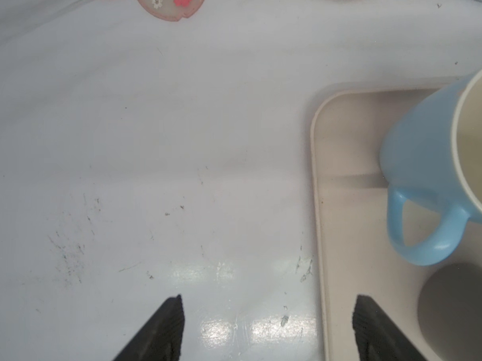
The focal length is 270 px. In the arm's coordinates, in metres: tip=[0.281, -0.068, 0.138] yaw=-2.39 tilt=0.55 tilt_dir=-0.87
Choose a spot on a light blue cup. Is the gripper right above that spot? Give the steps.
Light blue cup: pixel (425, 152)
Spot straight below the gripper: (262, 240)
Error right in the image ≈ 0.089 m
Error up in the image ≈ 0.060 m
Image right, in the arm's axes = (cos(yaw), sin(yaw)) = (cos(-2.39), sin(-2.39)) = (-0.731, -0.683)
Image up, in the arm's axes = (-sin(yaw), cos(yaw)) = (0.683, -0.731)
Move = error right · image right + error up · image up = 0.089 · (-0.731, -0.683) + 0.060 · (0.683, -0.731) = (-0.024, -0.105) m
Target = tip + move = (0.281, -0.068) + (-0.024, -0.105) = (0.257, -0.173) m
Length of the move = √((-0.024)² + (-0.105)²) = 0.108 m
Lined up (within 0.02 m)? 0.108 ≥ 0.02, so no
